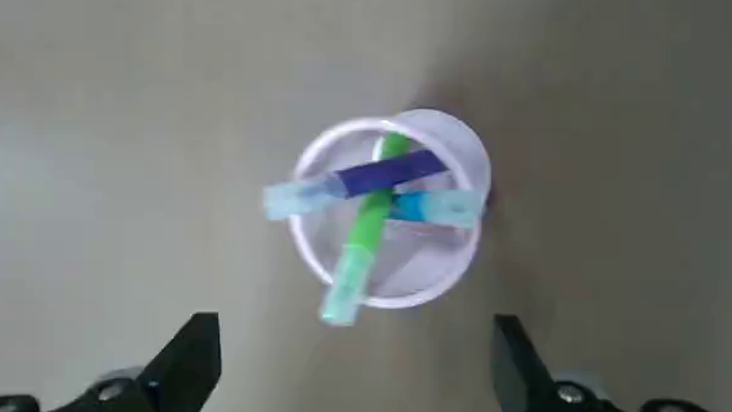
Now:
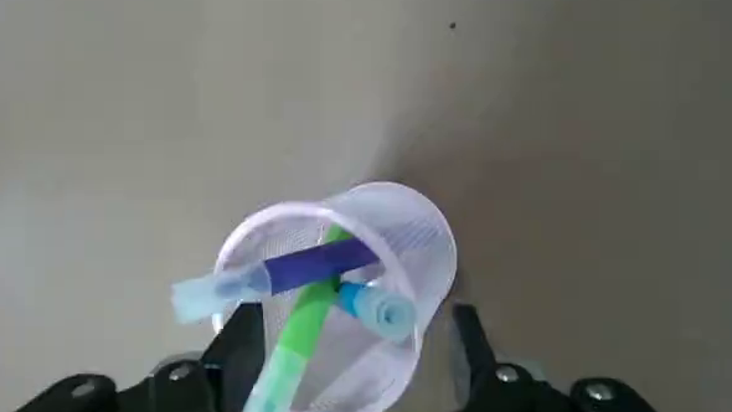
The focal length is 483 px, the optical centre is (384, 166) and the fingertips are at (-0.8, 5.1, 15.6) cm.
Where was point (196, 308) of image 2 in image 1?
[280, 209]
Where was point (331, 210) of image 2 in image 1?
[401, 124]
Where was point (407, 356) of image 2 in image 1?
[464, 249]
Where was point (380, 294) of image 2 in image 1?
[447, 193]
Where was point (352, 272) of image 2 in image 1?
[405, 185]
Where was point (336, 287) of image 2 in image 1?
[392, 196]
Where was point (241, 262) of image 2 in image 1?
[315, 172]
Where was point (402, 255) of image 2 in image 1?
[462, 164]
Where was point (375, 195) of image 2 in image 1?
[425, 117]
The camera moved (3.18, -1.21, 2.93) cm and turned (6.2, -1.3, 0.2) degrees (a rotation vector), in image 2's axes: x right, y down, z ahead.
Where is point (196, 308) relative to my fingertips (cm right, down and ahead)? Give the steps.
In image 1: (280, 209)
Lens distortion: small
Corrected for the turn = (280, 209) rotated by (-6.2, 1.3, -0.2) degrees = (290, 262)
Disparity in x = 290 - 196 = 94 px
Pixels from centre = 290 - 384 = -94 px
Depth = (focal length * move right - pixels from centre * move ahead) / disparity = (483 * 3.18 - (-94) * 2.93) / 94 = (1535.94 - (-275.42)) / 94 = 1811.36 / 94 = 19.3 cm
Right of the camera = (x - centre x) * depth / focal length = (196 - 384) * 19.3 / 483 = -7.5 cm
Down from the camera = (y - centre y) * depth / focal length = (308 - 166) * 19.3 / 483 = 5.7 cm
Offset = (right, down, depth) - fingertips = (-7.5, 5.7, 19.3) - (-0.8, 5.1, 15.6) = (-6.7, 0.6, 3.7) cm
Would closing now pinch that exact spot? no
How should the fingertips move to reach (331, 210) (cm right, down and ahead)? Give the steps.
In image 1: (401, 124)
Lens distortion: small
Corrected for the turn = (401, 124) rotated by (-6.2, 1.3, -0.2) degrees = (412, 176)
Disparity in x = 412 - 331 = 81 px
Pixels from centre = 412 - 384 = 28 px
Depth = (focal length * move right - pixels from centre * move ahead) / disparity = (483 * 3.18 - 28 * 2.93) / 81 = (1535.94 - 82.04) / 81 = 1453.9 / 81 = 17.9 cm
Right of the camera = (x - centre x) * depth / focal length = (331 - 384) * 17.9 / 483 = -2.0 cm
Down from the camera = (y - centre y) * depth / focal length = (210 - 166) * 17.9 / 483 = 1.6 cm
Offset = (right, down, depth) - fingertips = (-2.0, 1.6, 17.9) - (-0.8, 5.1, 15.6) = (-1.2, -3.5, 2.3) cm
Would closing now pinch that exact spot? no
